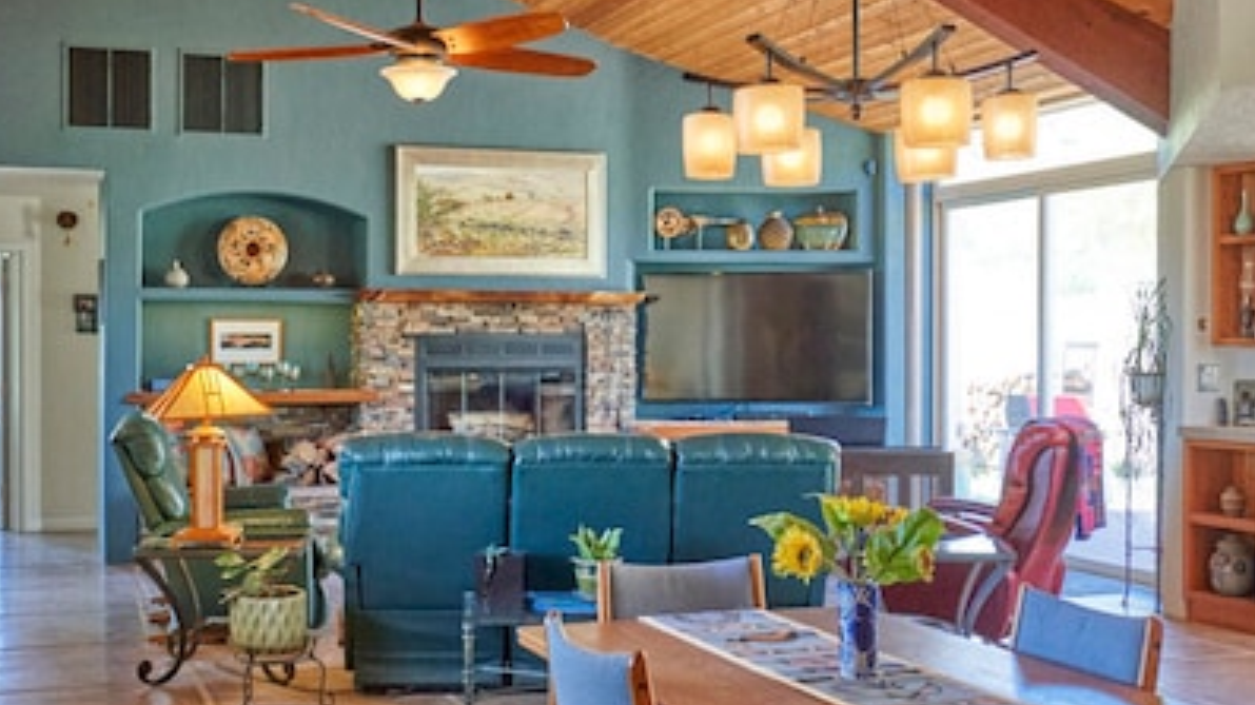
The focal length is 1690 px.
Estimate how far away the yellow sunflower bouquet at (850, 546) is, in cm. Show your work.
Edges: (754, 524), (944, 534)
True span: about 35.2 cm
Span in pixels = sqrt((944 - 754)^2 + (534 - 524)^2) = 190 px
Distance from the camera = focal length * true span / span in pixels = 1690 * 35.2 / 190 = 313.1 cm
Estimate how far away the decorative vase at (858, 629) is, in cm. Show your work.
Edges: (859, 581), (854, 680)
True span: about 19.0 cm
Span in pixels = sqrt((859 - 854)^2 + (680 - 581)^2) = 99 px
Distance from the camera = focal length * true span / span in pixels = 1690 * 19.0 / 99 = 324.3 cm
